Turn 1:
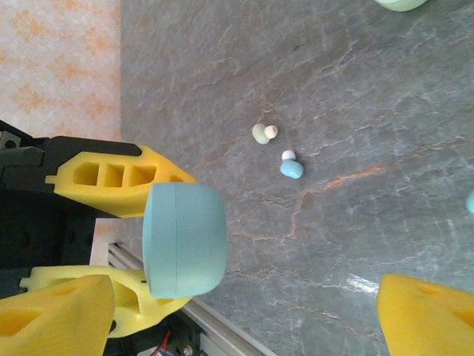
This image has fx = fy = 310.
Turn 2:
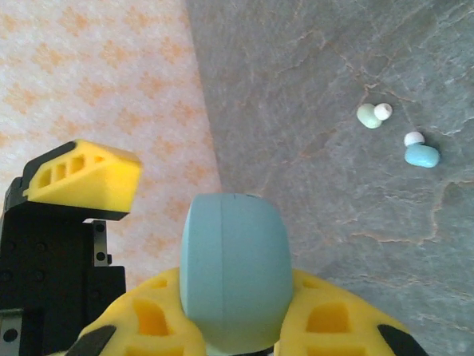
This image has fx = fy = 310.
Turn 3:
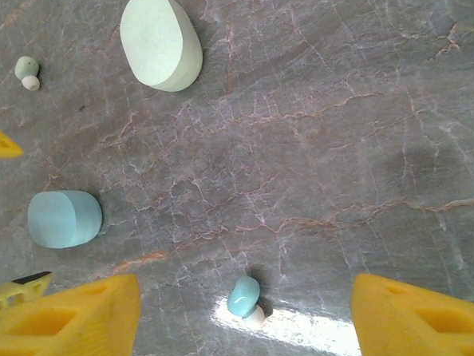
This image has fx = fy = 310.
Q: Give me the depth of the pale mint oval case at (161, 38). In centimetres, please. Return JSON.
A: {"estimate_cm": 16.9}
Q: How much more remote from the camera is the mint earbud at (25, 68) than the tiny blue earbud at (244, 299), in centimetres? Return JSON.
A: {"estimate_cm": 10.0}
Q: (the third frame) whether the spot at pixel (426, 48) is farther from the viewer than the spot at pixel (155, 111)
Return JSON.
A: {"estimate": false}
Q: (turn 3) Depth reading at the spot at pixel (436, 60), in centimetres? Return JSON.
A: {"estimate_cm": 12.7}
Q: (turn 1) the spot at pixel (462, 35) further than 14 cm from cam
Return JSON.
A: {"estimate": true}
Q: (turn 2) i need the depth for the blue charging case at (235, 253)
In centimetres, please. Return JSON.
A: {"estimate_cm": 7.4}
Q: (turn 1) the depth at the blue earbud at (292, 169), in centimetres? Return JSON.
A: {"estimate_cm": 26.8}
